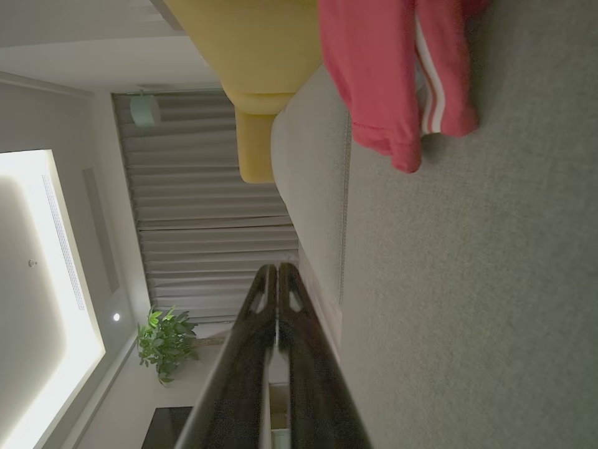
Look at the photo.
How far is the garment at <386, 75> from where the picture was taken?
I'd estimate 0.188 m.
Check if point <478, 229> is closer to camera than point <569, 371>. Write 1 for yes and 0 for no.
0
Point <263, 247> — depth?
It's 3.981 m away.
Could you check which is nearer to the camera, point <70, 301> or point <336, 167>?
That would be point <336, 167>.
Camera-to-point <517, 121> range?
0.138 m from the camera.
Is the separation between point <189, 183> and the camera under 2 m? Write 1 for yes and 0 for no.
0
